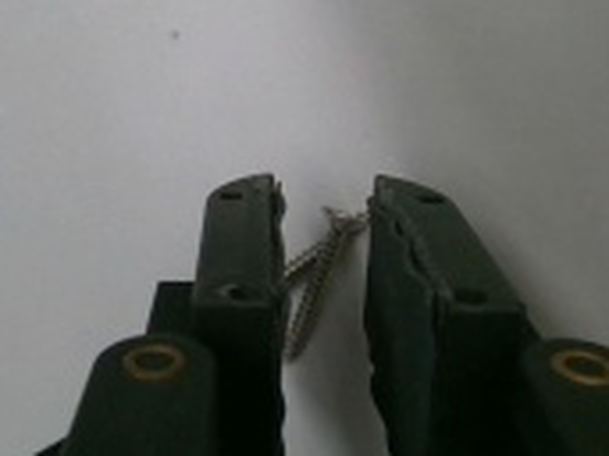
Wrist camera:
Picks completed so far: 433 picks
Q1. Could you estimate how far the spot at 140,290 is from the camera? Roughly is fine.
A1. about 12 cm

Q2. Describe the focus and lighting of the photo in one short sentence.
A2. The photo is rather blurry and dimly lit.

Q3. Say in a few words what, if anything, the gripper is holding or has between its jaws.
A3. Metal screws between open jaws

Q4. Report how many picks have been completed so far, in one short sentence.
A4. So far, 433 picks have been completed.

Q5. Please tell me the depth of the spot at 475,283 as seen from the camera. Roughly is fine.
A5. about 8 cm

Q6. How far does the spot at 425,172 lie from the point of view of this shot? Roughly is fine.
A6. about 12 cm

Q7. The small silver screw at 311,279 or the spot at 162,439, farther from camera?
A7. the small silver screw at 311,279

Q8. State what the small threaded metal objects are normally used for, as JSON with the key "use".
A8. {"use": "fastening things together"}

